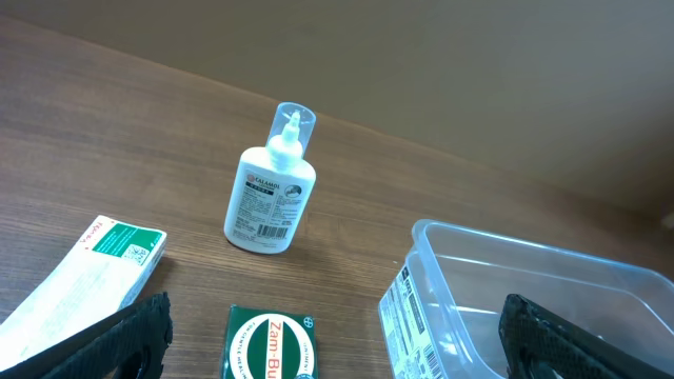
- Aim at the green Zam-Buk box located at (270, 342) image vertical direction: Down.
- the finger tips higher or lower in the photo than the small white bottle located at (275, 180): Lower.
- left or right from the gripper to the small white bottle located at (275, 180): Left.
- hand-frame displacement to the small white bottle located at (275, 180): Left by 4.8 cm / down by 3.8 cm / forward by 17.0 cm.
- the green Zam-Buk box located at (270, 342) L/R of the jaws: Left.
